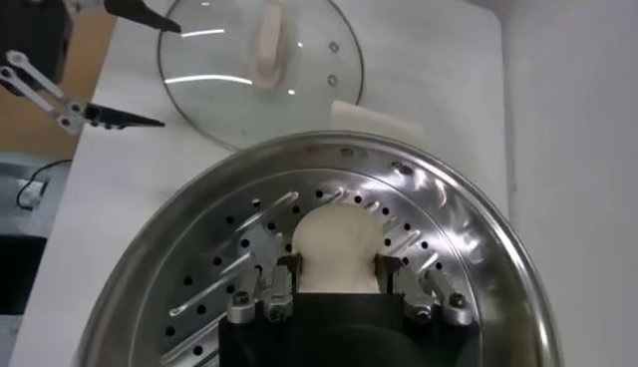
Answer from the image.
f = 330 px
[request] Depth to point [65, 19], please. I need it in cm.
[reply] Its depth is about 25.5cm.
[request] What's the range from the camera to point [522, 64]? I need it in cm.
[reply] Somewhere near 53.2cm.
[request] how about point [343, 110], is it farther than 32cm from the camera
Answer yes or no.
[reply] no
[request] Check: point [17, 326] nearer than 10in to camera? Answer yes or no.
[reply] no
